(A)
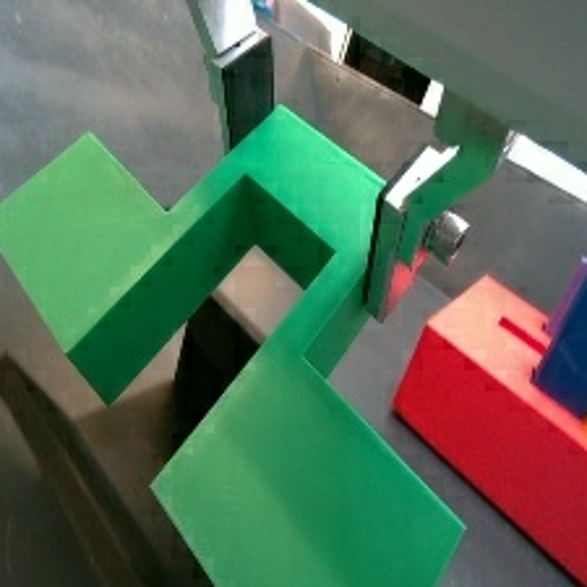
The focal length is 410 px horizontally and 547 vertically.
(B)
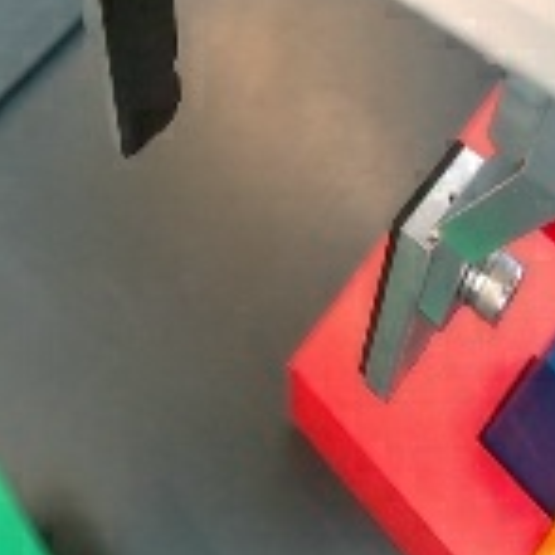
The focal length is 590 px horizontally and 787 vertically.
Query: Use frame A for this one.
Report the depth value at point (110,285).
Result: approximately 130 millimetres
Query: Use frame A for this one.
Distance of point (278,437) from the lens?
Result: approximately 104 millimetres
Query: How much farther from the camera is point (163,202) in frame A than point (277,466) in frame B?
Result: 81 millimetres
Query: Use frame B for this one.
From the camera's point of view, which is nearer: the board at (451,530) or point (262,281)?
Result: the board at (451,530)
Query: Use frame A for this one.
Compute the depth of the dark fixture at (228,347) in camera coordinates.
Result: approximately 176 millimetres
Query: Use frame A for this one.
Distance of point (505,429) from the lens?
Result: approximately 232 millimetres
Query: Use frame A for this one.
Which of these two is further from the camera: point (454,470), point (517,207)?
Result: point (517,207)
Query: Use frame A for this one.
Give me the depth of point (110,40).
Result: approximately 335 millimetres
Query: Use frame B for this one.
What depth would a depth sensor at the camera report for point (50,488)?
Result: approximately 262 millimetres
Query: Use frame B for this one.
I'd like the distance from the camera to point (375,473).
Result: approximately 219 millimetres
